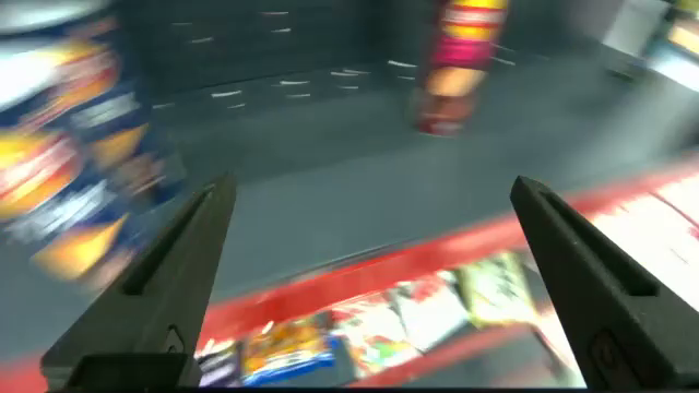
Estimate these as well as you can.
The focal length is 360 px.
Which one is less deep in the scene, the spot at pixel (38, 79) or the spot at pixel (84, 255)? the spot at pixel (38, 79)
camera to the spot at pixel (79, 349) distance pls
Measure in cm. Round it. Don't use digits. seven centimetres
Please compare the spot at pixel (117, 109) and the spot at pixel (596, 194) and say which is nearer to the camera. the spot at pixel (117, 109)
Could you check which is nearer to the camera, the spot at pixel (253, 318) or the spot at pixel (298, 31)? the spot at pixel (253, 318)
